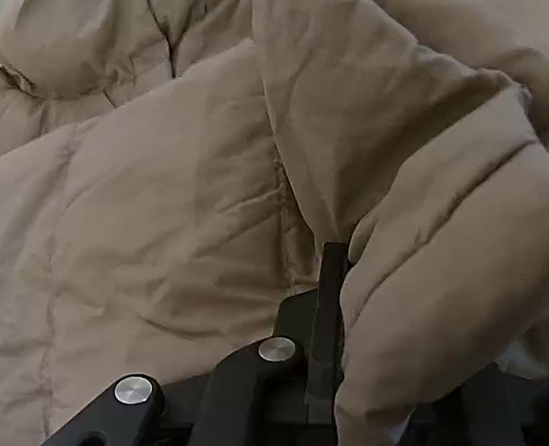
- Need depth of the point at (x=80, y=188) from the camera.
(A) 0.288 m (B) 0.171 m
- B
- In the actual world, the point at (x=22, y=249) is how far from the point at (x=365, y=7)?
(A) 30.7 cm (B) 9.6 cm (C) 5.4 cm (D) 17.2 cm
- D
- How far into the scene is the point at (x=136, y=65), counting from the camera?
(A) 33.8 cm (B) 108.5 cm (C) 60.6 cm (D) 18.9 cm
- D
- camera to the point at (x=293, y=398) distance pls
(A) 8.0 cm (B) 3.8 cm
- A
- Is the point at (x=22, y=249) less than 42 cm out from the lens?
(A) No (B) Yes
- B
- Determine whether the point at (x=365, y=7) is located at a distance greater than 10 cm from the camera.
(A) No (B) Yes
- A
